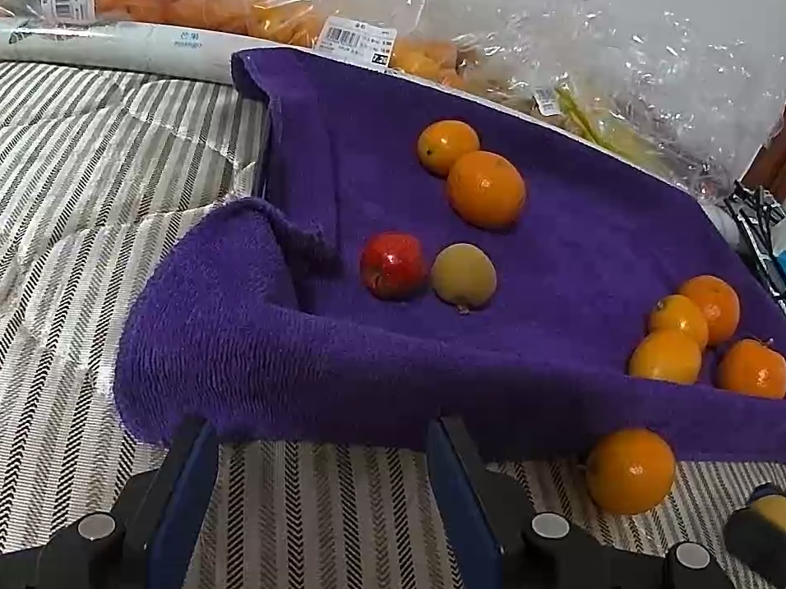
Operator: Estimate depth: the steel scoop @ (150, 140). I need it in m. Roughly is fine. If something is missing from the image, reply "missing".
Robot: missing
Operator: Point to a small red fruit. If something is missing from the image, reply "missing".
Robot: (393, 264)
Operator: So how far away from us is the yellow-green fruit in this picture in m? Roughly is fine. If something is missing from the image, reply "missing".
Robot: 0.19 m
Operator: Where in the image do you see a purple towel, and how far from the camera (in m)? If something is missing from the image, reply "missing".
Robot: (496, 322), 0.20 m
